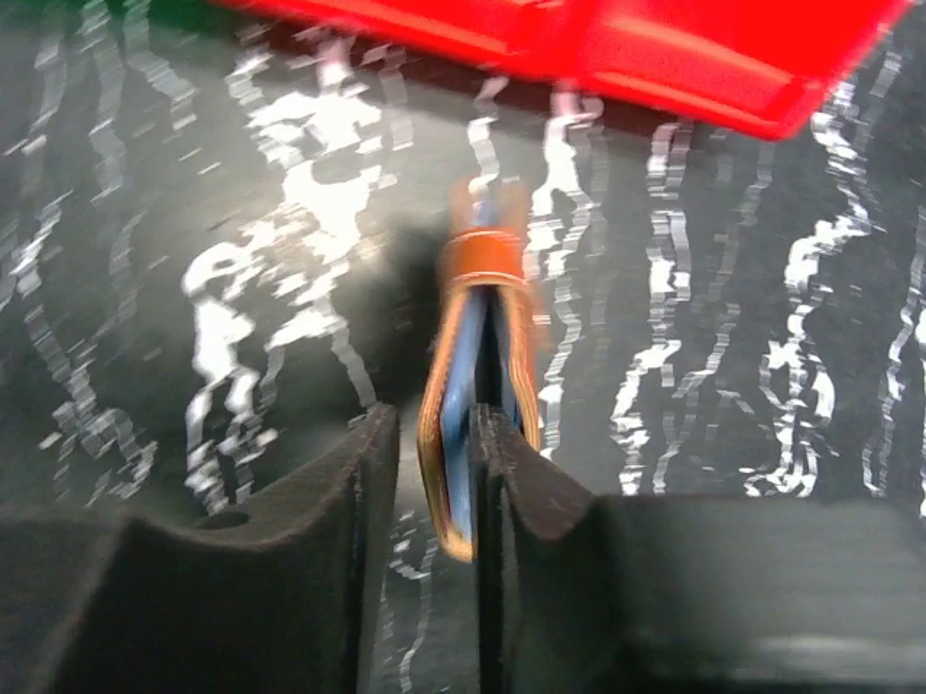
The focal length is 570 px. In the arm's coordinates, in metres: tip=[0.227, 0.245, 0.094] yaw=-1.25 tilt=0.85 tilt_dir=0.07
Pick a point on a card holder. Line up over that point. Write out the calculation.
Card holder: pixel (485, 282)
Spot straight below the gripper: (432, 416)
Offset right in the image ~ 0.014 m
Offset up in the image ~ 0.035 m
Image right, in the arm's axes = (cos(yaw), sin(yaw)) = (cos(-1.25), sin(-1.25)) = (0.315, -0.949)
Image up, in the arm's axes = (-sin(yaw), cos(yaw)) = (0.949, 0.315)
Move = offset right * image right + offset up * image up = 0.014 * (0.315, -0.949) + 0.035 * (0.949, 0.315) = (0.038, -0.002) m
Target = tip + move = (0.227, 0.245) + (0.038, -0.002) = (0.265, 0.243) m
Length of the move = sqrt(0.038**2 + (-0.002)**2) = 0.038 m
Lined up before the move (within 0.02 m)? 0.038 >= 0.02, so no
